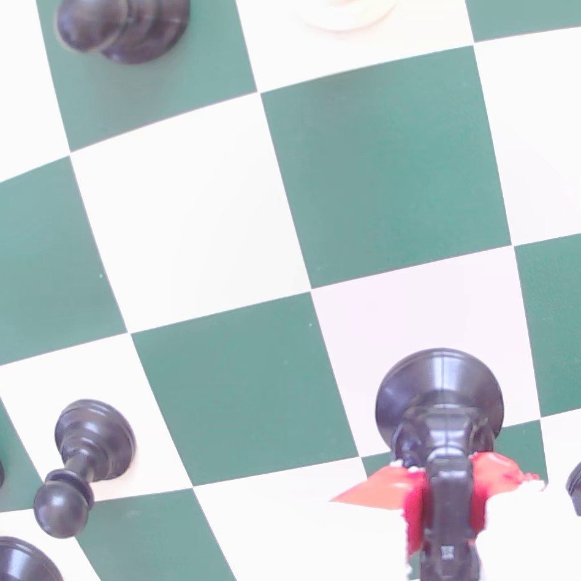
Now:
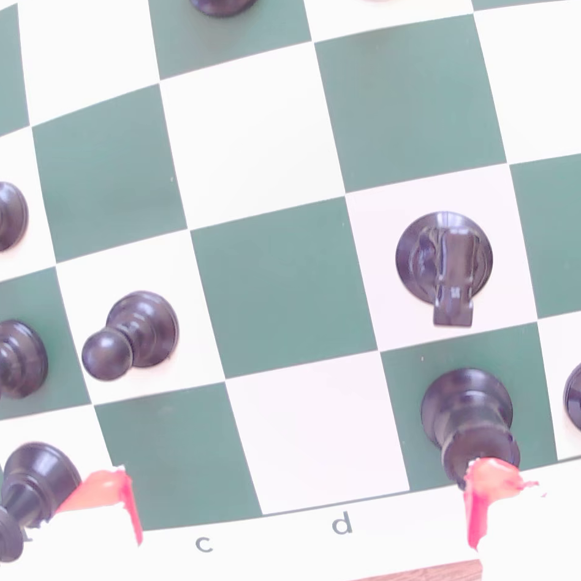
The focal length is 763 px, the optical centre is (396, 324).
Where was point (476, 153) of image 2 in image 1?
[472, 234]
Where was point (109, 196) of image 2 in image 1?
[33, 295]
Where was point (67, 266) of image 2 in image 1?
[3, 371]
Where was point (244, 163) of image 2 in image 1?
[186, 255]
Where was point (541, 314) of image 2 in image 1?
[545, 411]
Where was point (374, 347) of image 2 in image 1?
[354, 453]
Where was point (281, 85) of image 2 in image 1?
[220, 151]
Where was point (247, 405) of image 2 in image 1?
[221, 510]
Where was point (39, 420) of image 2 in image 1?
[5, 518]
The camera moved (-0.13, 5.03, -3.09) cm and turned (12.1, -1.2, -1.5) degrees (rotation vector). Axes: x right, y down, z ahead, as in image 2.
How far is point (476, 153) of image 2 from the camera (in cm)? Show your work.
Same point in image 1: (472, 234)
Lens distortion: small
Corrected for the turn = (472, 234) rotated by (-12.1, 1.2, 1.5) degrees = (488, 398)
Shift in y = 398 − 153 = 245 px
Pixels from centre = 398 − 324 = 74 px
Depth = (focal length × move down − pixels from centre × move ahead) / shift = (763 × 5.03 − 74 × (-3.09)) / 245 = (3837.89 − (-228.66)) / 245 = 4066.55 / 245 = 16.6 cm
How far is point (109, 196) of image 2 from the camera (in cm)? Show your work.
Same point in image 1: (33, 295)
Lens distortion: too large to triangulate
Estimated depth ≈ 16.3 cm
